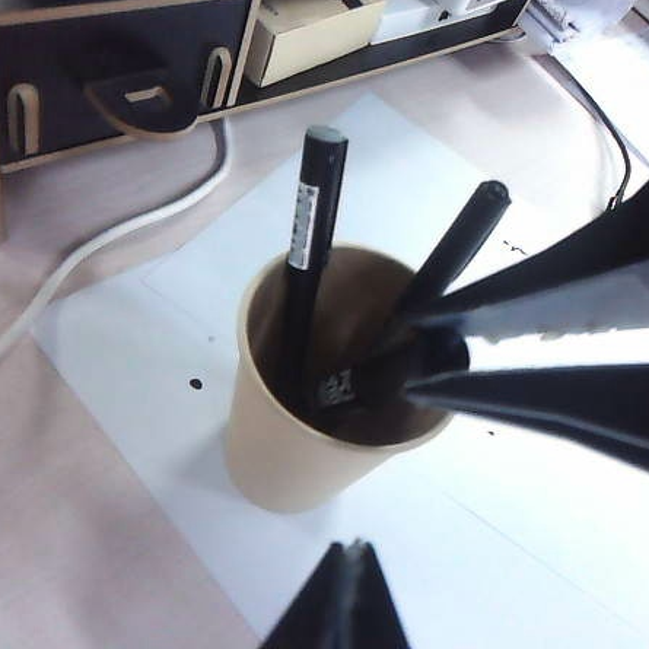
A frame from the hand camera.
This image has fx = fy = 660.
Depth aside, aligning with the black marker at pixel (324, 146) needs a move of 0.8 inches to the left and 1.0 inches up.
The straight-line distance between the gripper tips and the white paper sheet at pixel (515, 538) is 8.6 inches.
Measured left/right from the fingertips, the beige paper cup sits 1.3 inches to the left.
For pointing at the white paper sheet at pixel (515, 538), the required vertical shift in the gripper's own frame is down.
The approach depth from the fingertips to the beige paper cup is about 3.7 inches.
